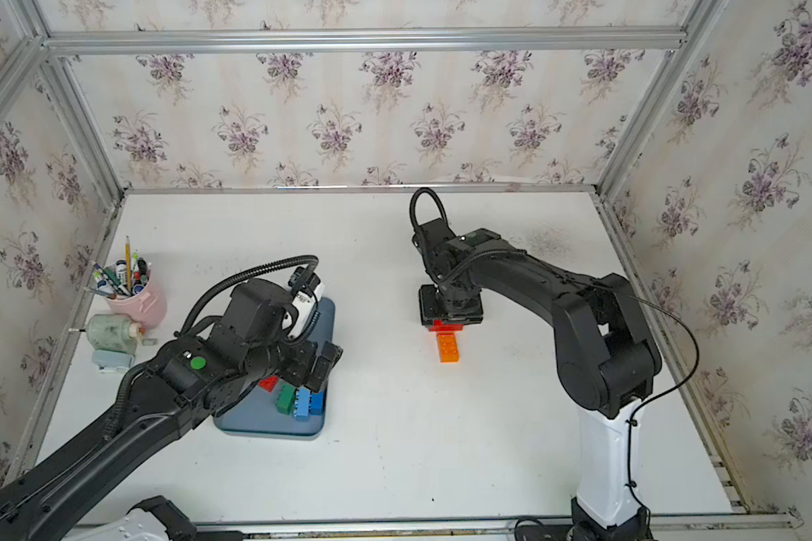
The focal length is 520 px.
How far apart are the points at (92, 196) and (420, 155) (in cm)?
77.2
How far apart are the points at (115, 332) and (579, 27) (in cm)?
102.3
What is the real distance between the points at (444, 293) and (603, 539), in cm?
38.0
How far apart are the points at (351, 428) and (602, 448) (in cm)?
40.9
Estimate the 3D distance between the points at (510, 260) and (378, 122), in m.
0.583
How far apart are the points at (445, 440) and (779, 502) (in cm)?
51.9
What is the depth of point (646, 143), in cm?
113.8
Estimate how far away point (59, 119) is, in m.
1.060
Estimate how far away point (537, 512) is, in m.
0.798
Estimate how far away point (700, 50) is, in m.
0.972
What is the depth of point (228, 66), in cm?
105.1
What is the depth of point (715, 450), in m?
0.889
